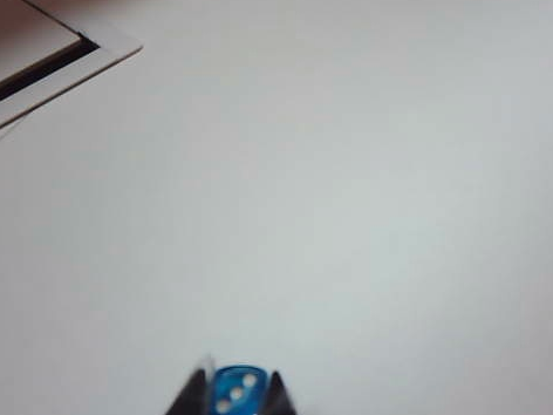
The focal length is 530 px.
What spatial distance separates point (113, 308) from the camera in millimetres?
136

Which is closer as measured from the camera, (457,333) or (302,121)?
(457,333)

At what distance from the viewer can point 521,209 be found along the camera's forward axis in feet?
0.452

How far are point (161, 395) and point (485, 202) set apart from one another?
0.094m

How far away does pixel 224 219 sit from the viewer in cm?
15.0

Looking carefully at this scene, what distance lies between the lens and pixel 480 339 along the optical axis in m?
0.117

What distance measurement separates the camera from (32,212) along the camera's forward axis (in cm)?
16.2

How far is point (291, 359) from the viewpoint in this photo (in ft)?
0.394

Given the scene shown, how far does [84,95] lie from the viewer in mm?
200

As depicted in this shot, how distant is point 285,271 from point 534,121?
89mm

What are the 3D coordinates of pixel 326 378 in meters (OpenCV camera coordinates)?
(0.011, 0.037, 0.116)

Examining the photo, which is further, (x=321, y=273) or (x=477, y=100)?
(x=477, y=100)

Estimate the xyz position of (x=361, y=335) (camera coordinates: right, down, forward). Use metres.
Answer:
(0.019, 0.029, 0.121)

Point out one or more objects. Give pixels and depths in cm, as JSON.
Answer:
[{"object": "blue die", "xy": [236, 403], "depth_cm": 10.3}]

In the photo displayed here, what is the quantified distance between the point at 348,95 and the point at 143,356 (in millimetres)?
105

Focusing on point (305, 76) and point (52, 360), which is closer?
point (52, 360)

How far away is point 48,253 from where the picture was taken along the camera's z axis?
151 millimetres

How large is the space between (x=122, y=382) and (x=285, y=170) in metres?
0.072
